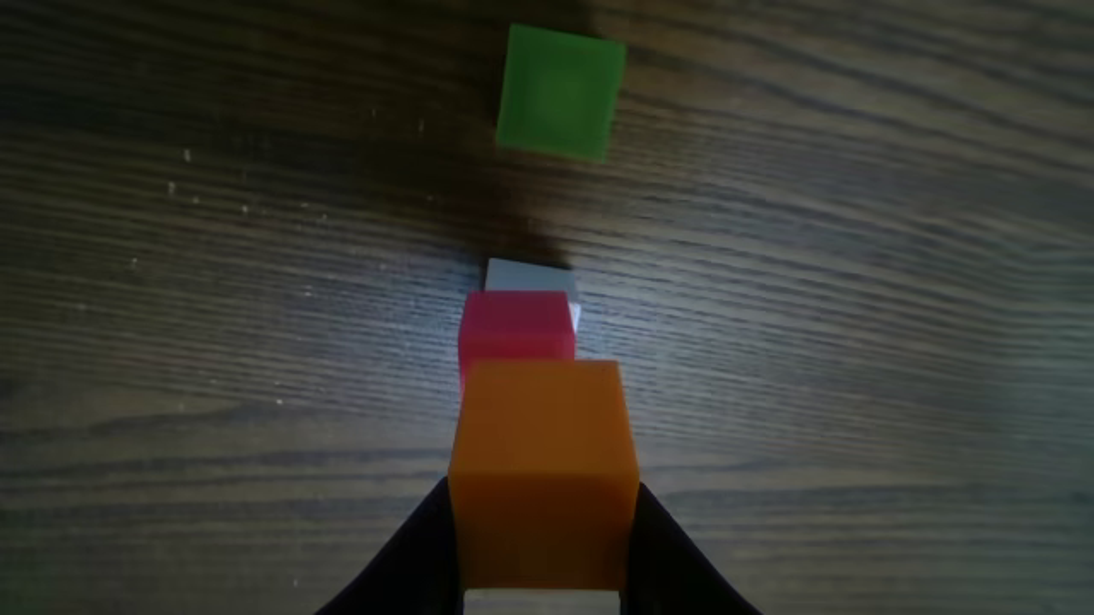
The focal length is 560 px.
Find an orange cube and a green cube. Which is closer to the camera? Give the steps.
Orange cube: at (544, 462), depth ≈ 7.7 cm
Green cube: at (564, 67), depth ≈ 12.3 cm
Depths: 7.7 < 12.3
Answer: orange cube
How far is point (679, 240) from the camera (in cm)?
16.8
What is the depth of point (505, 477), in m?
0.076
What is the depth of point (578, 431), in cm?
8.3
